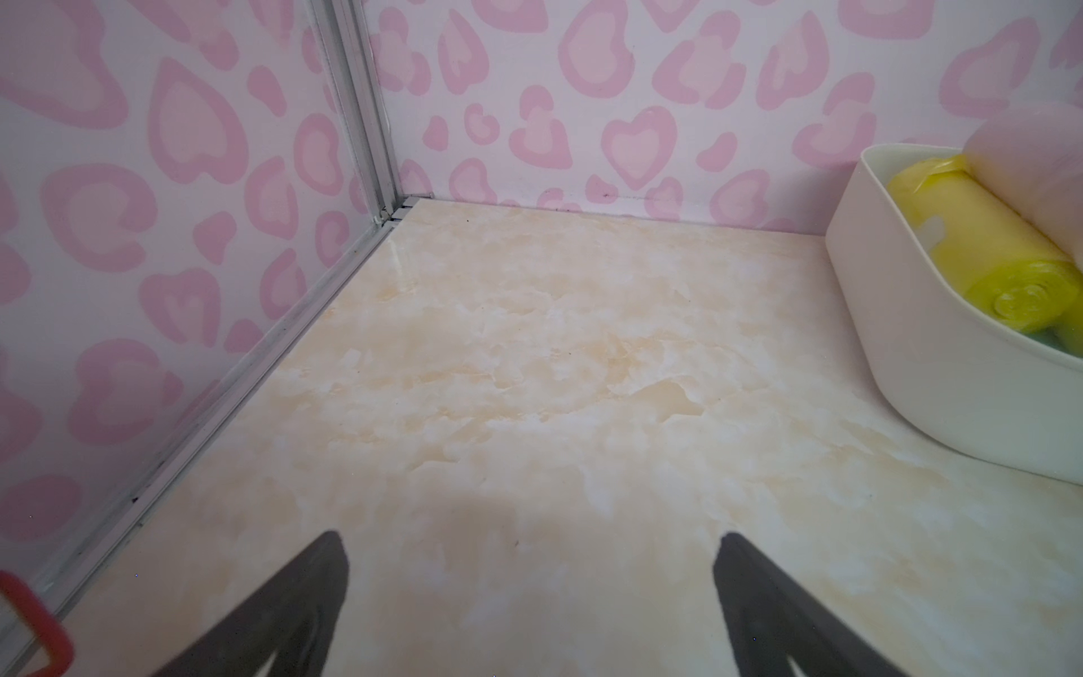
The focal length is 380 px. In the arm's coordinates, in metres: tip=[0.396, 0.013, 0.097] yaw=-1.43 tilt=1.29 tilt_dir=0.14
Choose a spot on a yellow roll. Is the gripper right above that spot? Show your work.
Yellow roll: at (972, 252)
Going straight down, the gripper lands at: (529, 639)
Gap right in the picture ≈ 0.244 m
Gap up in the picture ≈ 0.146 m
Picture right, in the arm's axes = (cos(yaw), sin(yaw)) = (cos(-1.43), sin(-1.43)) = (0.140, -0.990)
Picture up, in the arm's axes = (-sin(yaw), cos(yaw)) = (0.990, 0.140)
Move = gap right · picture right + gap up · picture up = 0.244 · (0.140, -0.990) + 0.146 · (0.990, 0.140) = (0.179, -0.221) m
Target = tip + move = (0.396, 0.013) + (0.179, -0.221) = (0.575, -0.208) m
Length of the move = √(0.179² + (-0.221)²) = 0.284 m
Lined up (within 0.02 m)? 0.284 ≥ 0.02, so no
